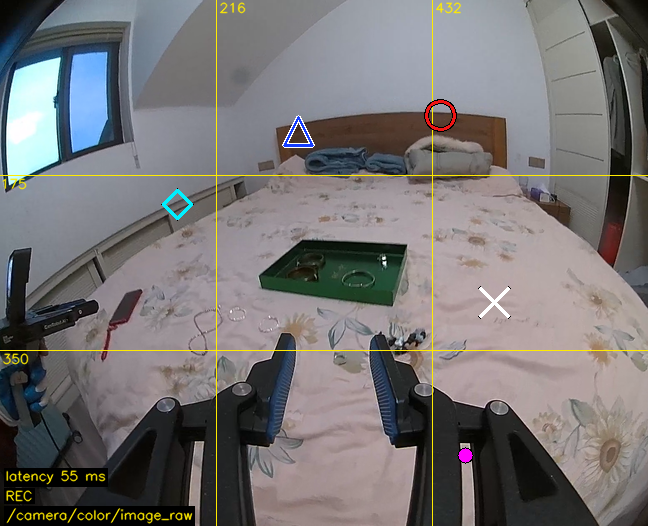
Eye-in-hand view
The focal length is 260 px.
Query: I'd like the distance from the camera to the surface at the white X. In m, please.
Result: 0.41 m
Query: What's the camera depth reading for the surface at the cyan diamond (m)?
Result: 1.63 m
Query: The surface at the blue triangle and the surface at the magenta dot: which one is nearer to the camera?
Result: the surface at the magenta dot
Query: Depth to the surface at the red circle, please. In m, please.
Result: 1.54 m
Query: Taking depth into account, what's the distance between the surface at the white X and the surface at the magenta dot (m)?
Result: 0.31 m
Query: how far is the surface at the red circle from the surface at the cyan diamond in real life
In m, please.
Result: 2.04 m
